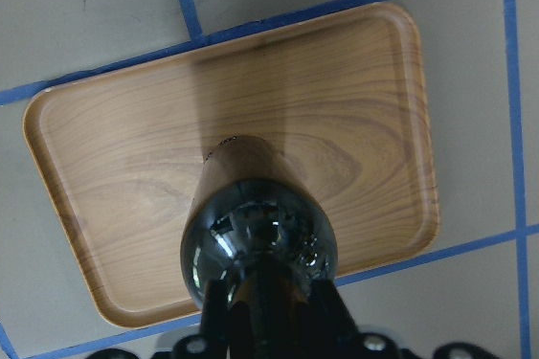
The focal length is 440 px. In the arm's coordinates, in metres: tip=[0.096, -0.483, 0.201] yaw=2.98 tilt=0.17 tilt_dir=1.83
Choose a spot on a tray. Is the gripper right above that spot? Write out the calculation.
Tray: pixel (329, 87)
Where the gripper would land: (233, 150)
Error right in the picture ~ 0.078 m
Error up in the picture ~ 0.049 m
Picture right, in the arm's axes = (cos(yaw), sin(yaw)) = (cos(2.98), sin(2.98)) = (-0.987, 0.161)
Picture up, in the arm's axes = (-sin(yaw), cos(yaw)) = (-0.161, -0.987)
Move = error right * picture right + error up * picture up = 0.078 * (-0.987, 0.161) + 0.049 * (-0.161, -0.987) = (-0.085, -0.036) m
Goal = tip + move = (0.096, -0.483) + (-0.085, -0.036) = (0.011, -0.519) m
Length of the move = sqrt((-0.085)**2 + (-0.036)**2) = 0.092 m
Lined up (within 0.02 m)? 0.092 >= 0.02, so no
